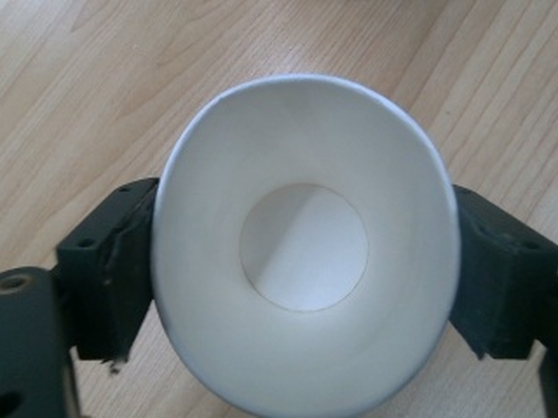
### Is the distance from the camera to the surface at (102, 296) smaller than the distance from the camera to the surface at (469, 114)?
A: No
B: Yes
B

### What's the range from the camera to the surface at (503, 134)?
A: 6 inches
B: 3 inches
A

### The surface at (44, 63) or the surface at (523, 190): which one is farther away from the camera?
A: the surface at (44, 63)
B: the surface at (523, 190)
A

